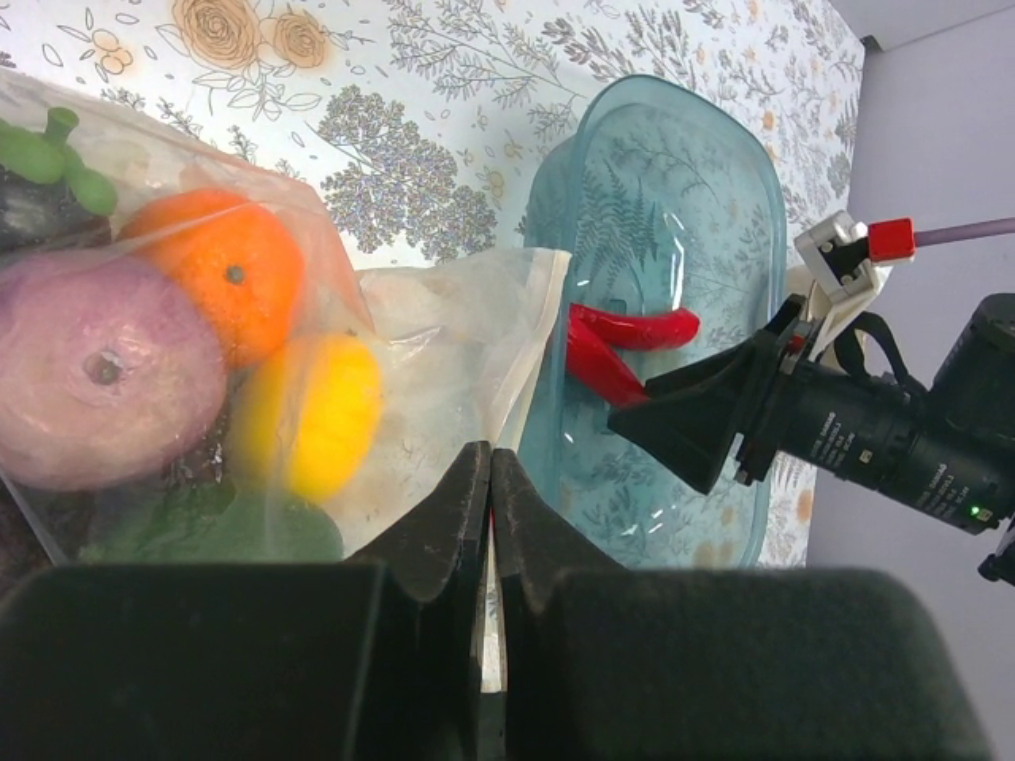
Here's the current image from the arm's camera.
**Question:** If the yellow lemon's image x-coordinate (increasing rightward) were mistakenly reported using the purple fruit seen at (111, 357)'s, would the value be too large or too small?
**Answer:** Too small

**Question:** If you sort the purple fruit seen at (111, 357) and the yellow lemon by x ascending, which is at index 0, the yellow lemon or the purple fruit seen at (111, 357)?
**Answer:** The purple fruit

**Question:** If you swept your gaze across the photo from one side edge to the other, which edge, left or right, should you start from to reach the orange seen at (216, 241) as late as possible?
**Answer:** Right

**Question:** After mirroring the image left-to-right, which would appear higher, the orange seen at (216, 241) or the purple fruit seen at (111, 357)?
**Answer:** The orange

